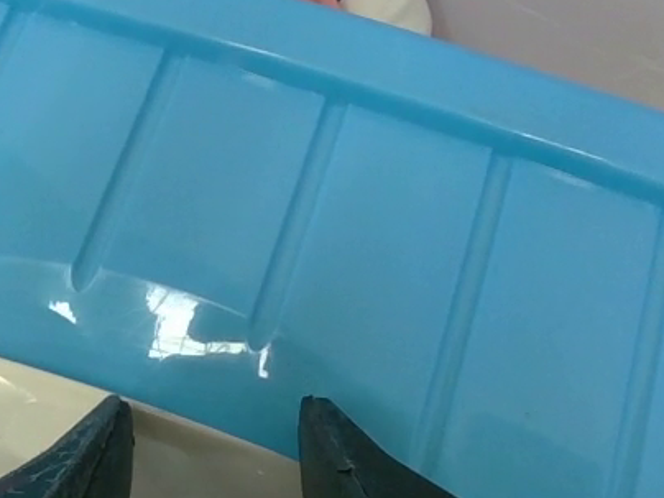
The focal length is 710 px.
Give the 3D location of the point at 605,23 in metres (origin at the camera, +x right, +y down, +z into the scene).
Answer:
(0.107, -0.088, 0.305)

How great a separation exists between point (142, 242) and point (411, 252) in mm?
61

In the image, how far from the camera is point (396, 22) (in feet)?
1.022

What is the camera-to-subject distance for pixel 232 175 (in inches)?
6.64

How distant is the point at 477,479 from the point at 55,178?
0.380ft

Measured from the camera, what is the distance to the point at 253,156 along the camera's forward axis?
0.171 meters

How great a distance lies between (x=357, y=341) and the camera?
156mm

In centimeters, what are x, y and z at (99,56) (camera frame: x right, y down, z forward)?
(-5.8, -4.8, 17.5)

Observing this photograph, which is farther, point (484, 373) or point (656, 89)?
point (656, 89)

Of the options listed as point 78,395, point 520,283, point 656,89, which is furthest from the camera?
point 656,89

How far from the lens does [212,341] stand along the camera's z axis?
153mm

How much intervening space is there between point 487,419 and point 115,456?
3.09 inches

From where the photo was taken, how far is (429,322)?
0.522 feet

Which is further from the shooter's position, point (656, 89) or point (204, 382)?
point (656, 89)

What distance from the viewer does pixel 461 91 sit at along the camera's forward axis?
177 millimetres

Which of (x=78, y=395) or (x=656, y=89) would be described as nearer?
(x=78, y=395)

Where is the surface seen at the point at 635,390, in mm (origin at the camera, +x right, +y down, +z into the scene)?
(64, 31, 159)

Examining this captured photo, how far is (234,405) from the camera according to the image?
14.8cm

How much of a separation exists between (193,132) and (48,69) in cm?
4.0

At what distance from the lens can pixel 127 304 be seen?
0.505 feet

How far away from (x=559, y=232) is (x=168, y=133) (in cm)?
9.4

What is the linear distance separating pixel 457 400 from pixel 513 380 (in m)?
0.013

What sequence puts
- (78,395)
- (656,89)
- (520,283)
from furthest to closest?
(656,89) → (520,283) → (78,395)
